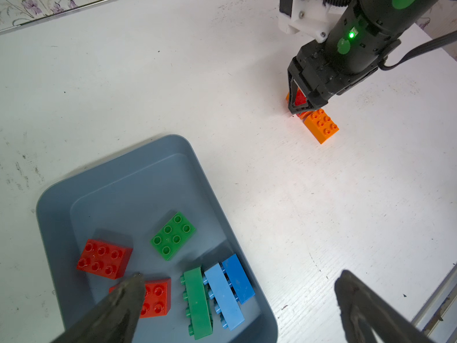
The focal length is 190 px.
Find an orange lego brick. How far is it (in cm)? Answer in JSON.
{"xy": [321, 126], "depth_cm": 32.1}
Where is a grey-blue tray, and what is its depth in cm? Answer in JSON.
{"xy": [57, 209], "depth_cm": 24.1}
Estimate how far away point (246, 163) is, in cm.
30.8
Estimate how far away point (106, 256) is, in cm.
23.0
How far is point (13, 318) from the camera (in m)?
0.22
